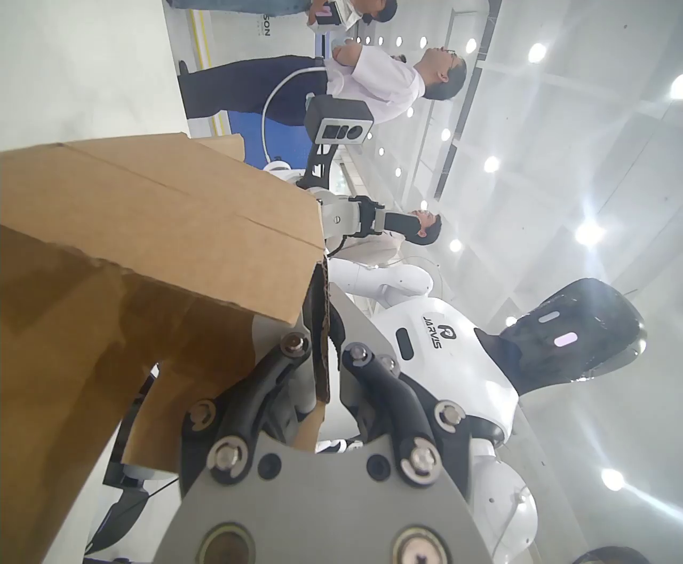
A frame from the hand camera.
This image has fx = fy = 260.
point (543, 286) distance to camera	3.65 meters
point (251, 15) distance from lens	2.08 meters
range to point (523, 167)	3.54 meters
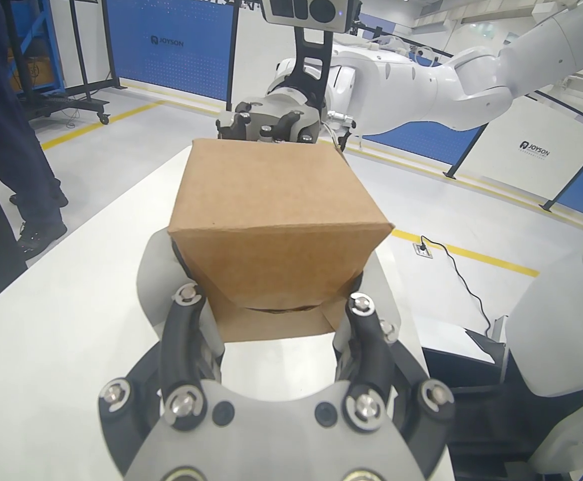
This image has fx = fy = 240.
point (242, 148) distance to camera	0.12 meters
point (235, 275) distance from lens	0.09 meters
range to point (363, 94)	0.32 meters
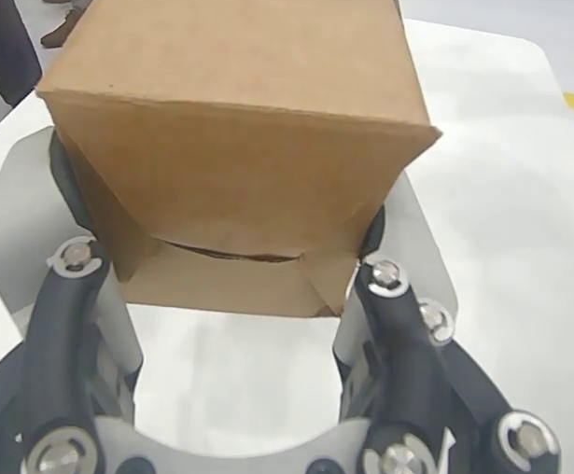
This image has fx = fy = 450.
point (453, 217) distance to camera	0.41 meters
point (277, 405) distance from lens	0.29 meters
range to point (3, 68)	1.17 meters
